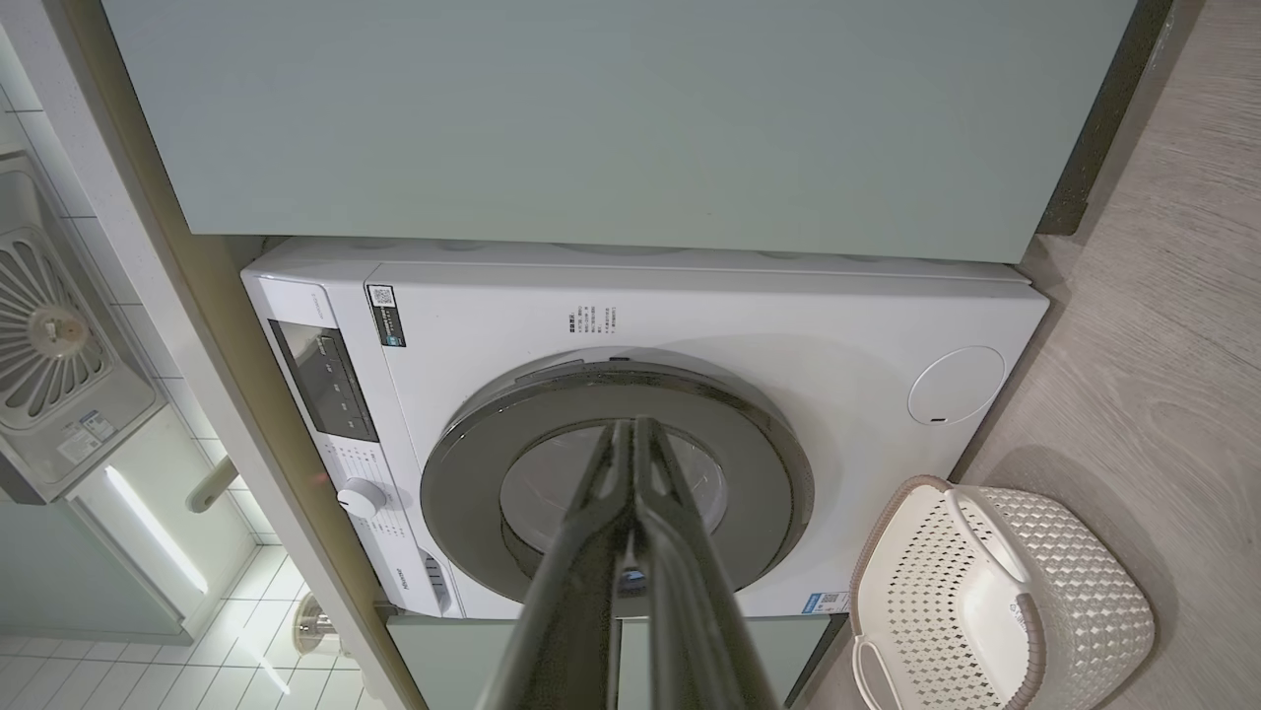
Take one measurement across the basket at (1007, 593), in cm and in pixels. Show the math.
Physical size ≈ 31.0 cm
Edge pixels: (851, 593), (1141, 593)
Apparent size = 1141 − 851 = 290 px
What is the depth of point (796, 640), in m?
0.873
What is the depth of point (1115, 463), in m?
0.444
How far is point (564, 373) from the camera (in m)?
0.486
